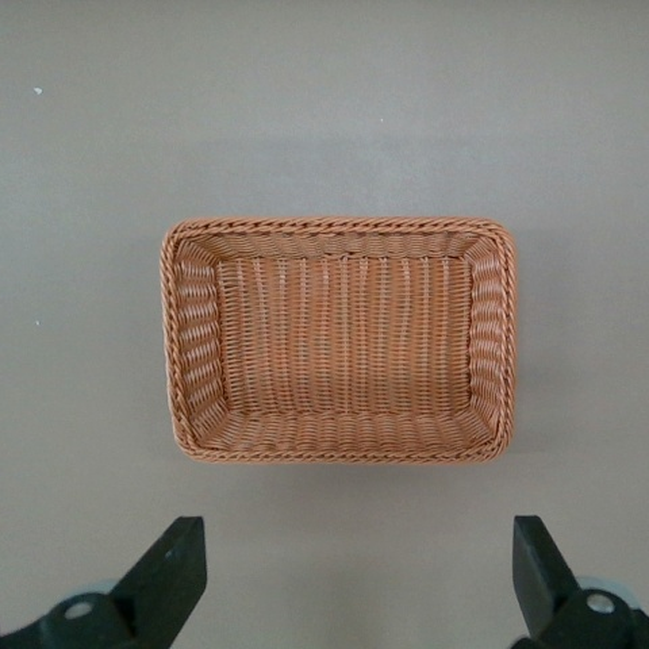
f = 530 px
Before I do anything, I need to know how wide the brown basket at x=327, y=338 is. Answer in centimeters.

24.3 centimeters

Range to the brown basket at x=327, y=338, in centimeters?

57.4 centimeters

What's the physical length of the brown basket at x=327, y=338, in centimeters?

34.3 centimeters

